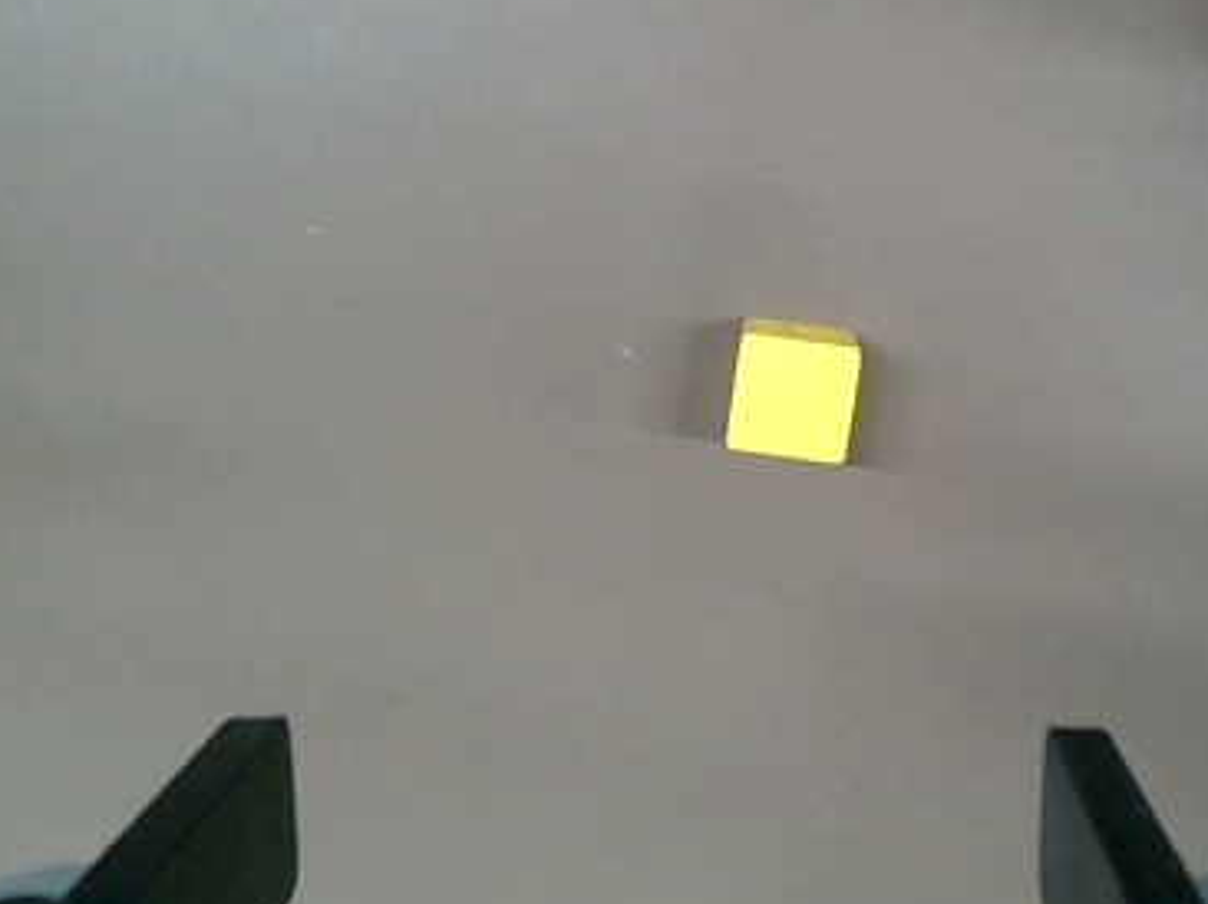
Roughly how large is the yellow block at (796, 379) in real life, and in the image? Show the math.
True size ≈ 5.6 cm
Edge pixels: (785, 458), (805, 324)
Size in the image = sqrt((805 - 785)^2 + (458 - 324)^2) = 135 px
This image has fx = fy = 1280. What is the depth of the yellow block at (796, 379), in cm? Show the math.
Distance = focal length * true size / size in the image = 1280 * 5.6 / 135 = 53.1 cm
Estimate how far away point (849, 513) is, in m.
0.579
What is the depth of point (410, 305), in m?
0.570
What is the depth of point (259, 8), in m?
0.554
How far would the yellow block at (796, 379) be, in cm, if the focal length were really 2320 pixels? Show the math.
Distance = focal length * true size / size in the image = 2320 * 5.6 / 135 = 96.2 cm
